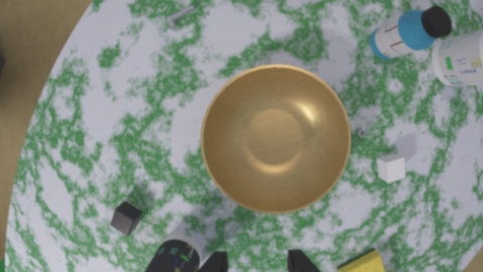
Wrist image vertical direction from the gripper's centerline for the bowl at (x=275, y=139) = up
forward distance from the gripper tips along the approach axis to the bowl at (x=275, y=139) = 19 centimeters
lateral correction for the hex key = left
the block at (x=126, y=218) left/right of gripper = left
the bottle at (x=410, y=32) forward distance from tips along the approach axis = 11 centimeters
